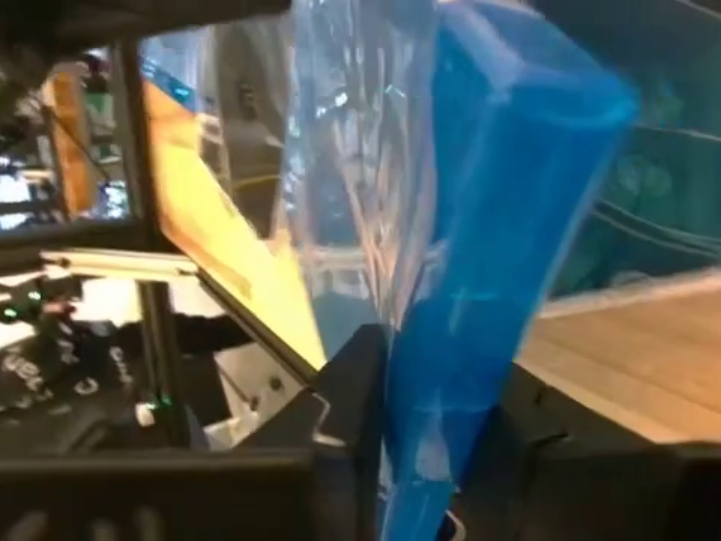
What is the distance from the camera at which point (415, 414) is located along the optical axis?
72 millimetres

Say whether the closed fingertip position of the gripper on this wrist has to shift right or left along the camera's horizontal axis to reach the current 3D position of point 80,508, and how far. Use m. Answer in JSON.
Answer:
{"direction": "left", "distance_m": 0.034}

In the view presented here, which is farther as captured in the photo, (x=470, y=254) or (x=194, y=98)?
(x=194, y=98)

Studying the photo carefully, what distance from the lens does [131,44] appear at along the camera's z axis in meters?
0.462

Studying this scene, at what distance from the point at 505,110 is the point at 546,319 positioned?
10.0 cm

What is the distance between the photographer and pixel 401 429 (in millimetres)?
77

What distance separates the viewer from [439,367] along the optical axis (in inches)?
2.62

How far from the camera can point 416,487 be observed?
0.081m

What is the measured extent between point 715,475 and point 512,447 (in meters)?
0.032

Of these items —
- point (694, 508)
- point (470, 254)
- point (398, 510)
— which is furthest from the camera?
point (398, 510)

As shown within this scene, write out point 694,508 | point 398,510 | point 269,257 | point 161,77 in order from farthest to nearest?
point 161,77
point 269,257
point 398,510
point 694,508

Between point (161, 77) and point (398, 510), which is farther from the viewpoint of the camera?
point (161, 77)

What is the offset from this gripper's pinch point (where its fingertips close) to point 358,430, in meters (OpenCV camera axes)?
(-0.014, 0.002, -0.047)

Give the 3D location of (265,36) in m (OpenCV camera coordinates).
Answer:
(-0.044, -0.108, 0.227)

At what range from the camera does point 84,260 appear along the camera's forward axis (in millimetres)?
449

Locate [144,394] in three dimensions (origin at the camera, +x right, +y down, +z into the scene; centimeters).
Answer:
(-26.2, 15.1, 60.0)

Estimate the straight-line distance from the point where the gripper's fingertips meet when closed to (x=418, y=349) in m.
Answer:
0.040

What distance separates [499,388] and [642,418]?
0.072 metres

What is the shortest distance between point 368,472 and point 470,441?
0.060 ft

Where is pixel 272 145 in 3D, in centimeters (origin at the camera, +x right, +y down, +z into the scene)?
(-4.3, -6.1, 24.0)

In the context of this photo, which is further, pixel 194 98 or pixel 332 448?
pixel 194 98

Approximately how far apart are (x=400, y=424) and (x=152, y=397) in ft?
1.944

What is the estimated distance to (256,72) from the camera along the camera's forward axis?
23.9 cm

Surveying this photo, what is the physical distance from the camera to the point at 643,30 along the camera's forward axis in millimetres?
102

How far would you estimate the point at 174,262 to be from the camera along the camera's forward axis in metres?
0.435

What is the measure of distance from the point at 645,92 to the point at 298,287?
19.1cm

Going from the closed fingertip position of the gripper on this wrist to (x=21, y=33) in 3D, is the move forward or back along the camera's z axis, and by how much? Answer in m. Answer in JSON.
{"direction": "forward", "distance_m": 0.027}
